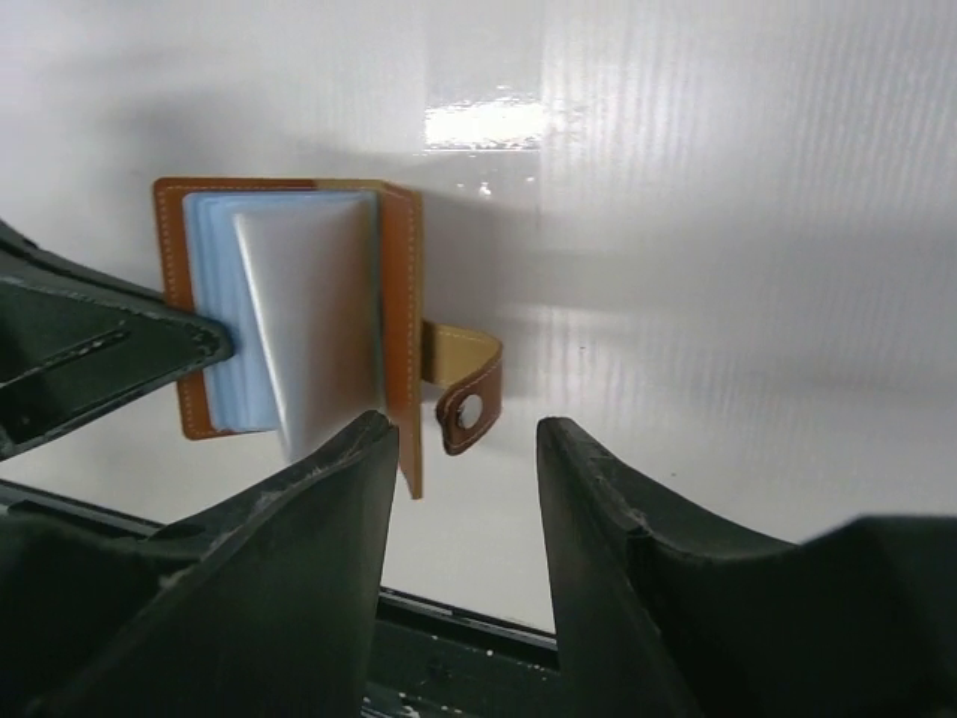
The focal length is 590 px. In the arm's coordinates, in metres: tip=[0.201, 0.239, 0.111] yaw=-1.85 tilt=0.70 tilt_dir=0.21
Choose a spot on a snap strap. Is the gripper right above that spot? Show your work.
Snap strap: at (465, 395)
Where the gripper would land: (559, 340)
Error right in the image ≈ -0.018 m
Error up in the image ≈ -0.008 m
Image right, in the arm's axes = (cos(yaw), sin(yaw)) = (cos(-1.85), sin(-1.85)) = (-0.276, -0.961)
Image up, in the arm's axes = (-sin(yaw), cos(yaw)) = (0.961, -0.276)
Move = error right × image right + error up × image up = -0.018 × (-0.276, -0.961) + (-0.008) × (0.961, -0.276) = (-0.003, 0.020) m
New position = tip + move = (0.201, 0.239) + (-0.003, 0.020) = (0.198, 0.259) m
Distance to move = √((-0.003)² + 0.020²) = 0.02022 m
Lined up (within 0.02 m)? 0.02022 ≥ 0.02, so no
